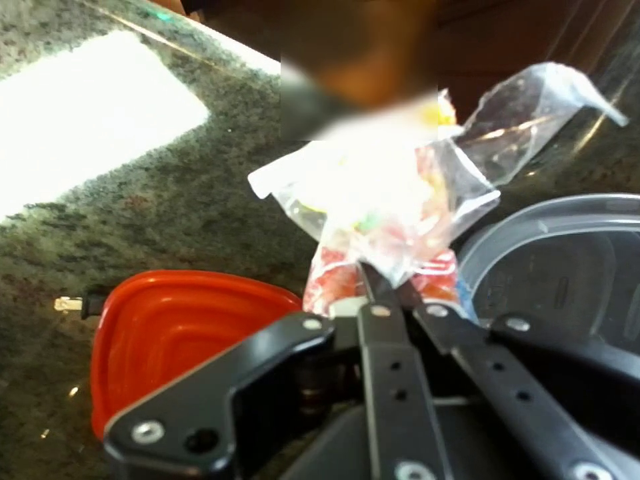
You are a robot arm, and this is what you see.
1. Which is farther out, the bag at (377,199) or the red lid at (191,327)?
the red lid
2. Given the spot at (587,454) and the spot at (639,29), return the one farther from the camera.
the spot at (639,29)
3. Can you estimate how far the red lid at (191,327) is from the bag at (377,199)? No need to be exact.
about 23 cm
4. Depth-wise, the spot at (567,455) or the spot at (251,131): which comes first?
the spot at (567,455)
5. If you stretched a string from the spot at (639,29) straight to the spot at (251,131), how long would it be? No need to be exact.
about 24 cm
6. The spot at (414,420) or the spot at (549,174), farther from camera?
the spot at (549,174)
7. Distance of the spot at (134,223) from the lens? No need to be exact.
about 33 cm
8. How far do you reckon the spot at (587,454) is from the spot at (134,223)? No need to be exact.
about 31 cm
